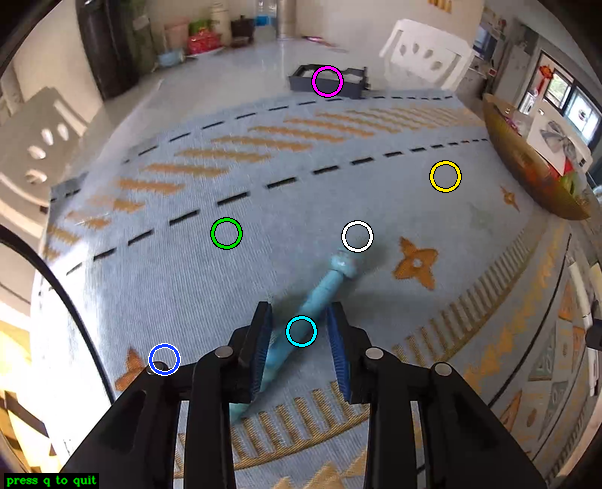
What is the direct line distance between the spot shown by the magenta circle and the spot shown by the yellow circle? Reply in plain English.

~19.1 cm

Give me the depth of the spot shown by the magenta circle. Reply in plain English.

It's 24.3 cm away.

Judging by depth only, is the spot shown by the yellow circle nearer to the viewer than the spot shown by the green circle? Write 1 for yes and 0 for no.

0

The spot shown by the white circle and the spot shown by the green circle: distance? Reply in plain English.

That's roughly 9.0 cm.

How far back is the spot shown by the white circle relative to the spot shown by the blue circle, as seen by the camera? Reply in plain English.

Around 4.4 cm deeper.

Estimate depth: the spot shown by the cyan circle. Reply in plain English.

The depth is 11.8 cm.

